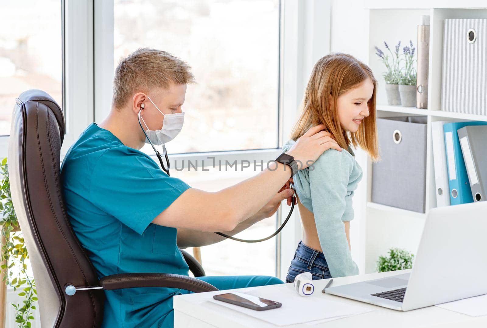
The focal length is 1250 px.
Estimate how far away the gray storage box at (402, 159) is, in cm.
423.7
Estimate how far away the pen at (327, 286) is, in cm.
334.4
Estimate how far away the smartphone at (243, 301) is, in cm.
318.8
